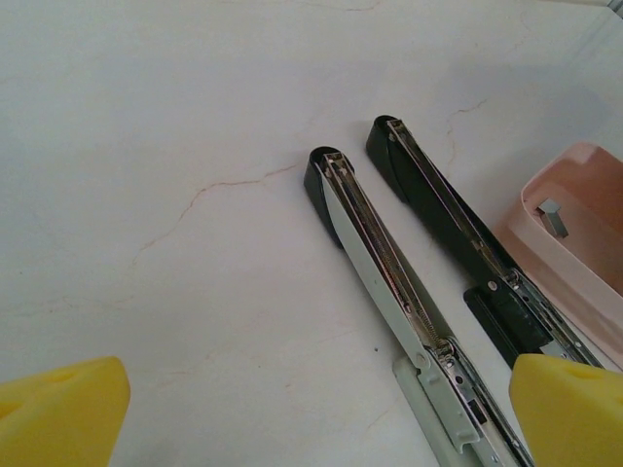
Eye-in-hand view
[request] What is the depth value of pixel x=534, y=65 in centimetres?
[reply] 44.8cm
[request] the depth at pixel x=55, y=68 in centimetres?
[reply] 26.8cm
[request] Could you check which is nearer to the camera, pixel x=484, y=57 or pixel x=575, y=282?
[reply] pixel x=575, y=282
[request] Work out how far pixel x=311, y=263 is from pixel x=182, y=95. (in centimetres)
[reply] 16.2cm
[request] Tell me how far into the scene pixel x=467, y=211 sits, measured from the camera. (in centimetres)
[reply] 24.9cm
